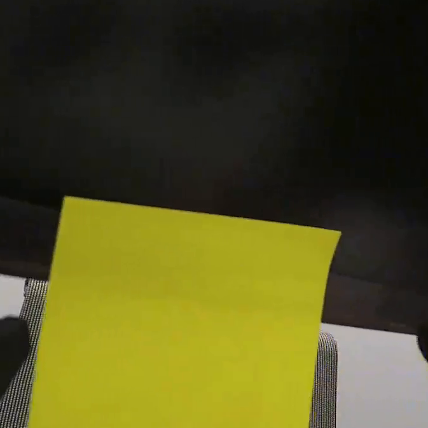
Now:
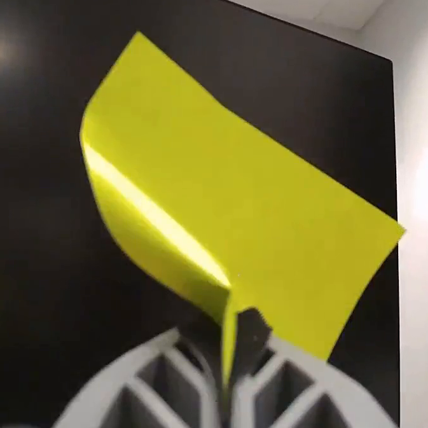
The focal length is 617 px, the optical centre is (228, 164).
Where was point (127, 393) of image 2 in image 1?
on the gripper
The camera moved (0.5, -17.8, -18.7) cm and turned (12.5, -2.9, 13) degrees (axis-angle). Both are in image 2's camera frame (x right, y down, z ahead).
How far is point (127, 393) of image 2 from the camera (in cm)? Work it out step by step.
In image 1: it moves with the camera, so can't triangulate
Depth ≈ 9.7 cm
